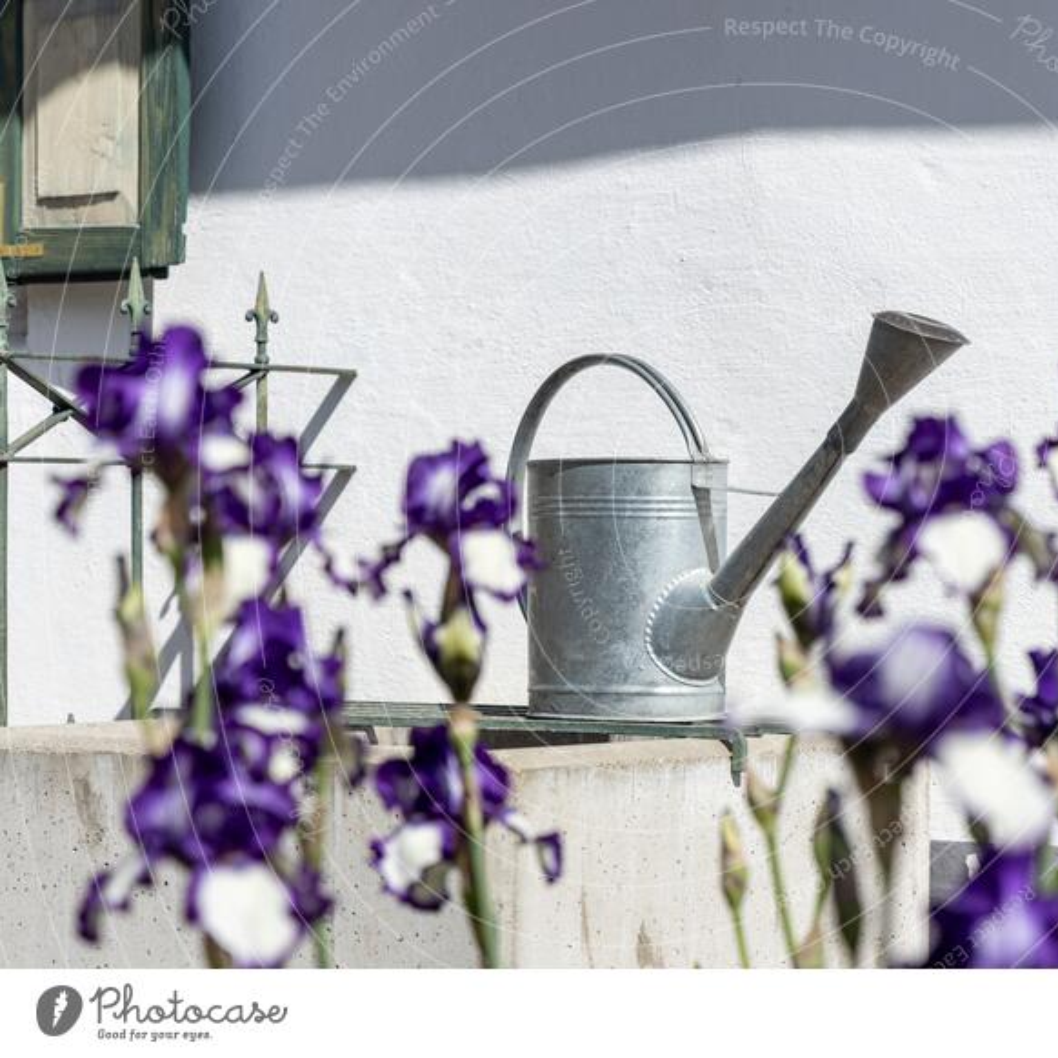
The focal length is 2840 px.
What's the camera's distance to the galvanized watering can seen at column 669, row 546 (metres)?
about 3.229 m
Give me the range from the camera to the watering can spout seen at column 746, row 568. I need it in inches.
about 122.8 in
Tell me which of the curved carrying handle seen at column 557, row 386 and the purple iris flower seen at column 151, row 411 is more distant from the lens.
the curved carrying handle
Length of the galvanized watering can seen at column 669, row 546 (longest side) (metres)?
about 0.606 m
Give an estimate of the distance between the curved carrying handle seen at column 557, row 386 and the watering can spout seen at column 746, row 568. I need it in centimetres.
about 35.5 cm
